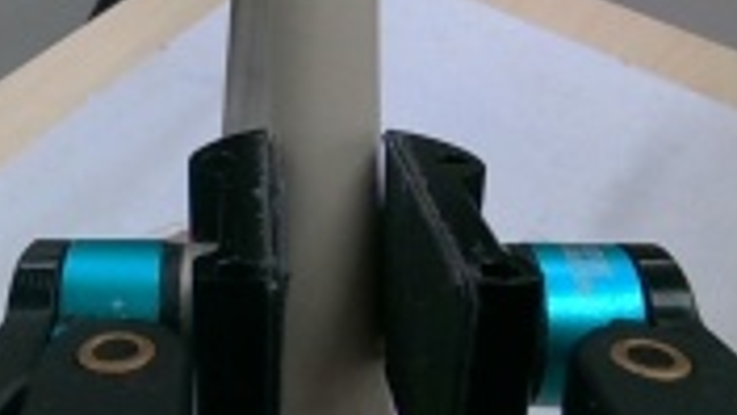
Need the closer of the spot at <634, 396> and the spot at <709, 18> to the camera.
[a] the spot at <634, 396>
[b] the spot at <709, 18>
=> [a]
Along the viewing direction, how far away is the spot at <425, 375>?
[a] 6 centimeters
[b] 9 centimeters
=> [b]
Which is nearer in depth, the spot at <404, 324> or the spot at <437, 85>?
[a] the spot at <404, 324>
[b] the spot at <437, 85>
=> [a]
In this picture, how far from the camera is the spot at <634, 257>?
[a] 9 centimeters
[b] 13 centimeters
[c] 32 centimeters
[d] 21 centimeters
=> [a]
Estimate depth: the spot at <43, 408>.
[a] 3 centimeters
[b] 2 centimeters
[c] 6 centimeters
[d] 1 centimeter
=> [c]
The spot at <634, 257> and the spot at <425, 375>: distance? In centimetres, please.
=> 2 centimeters
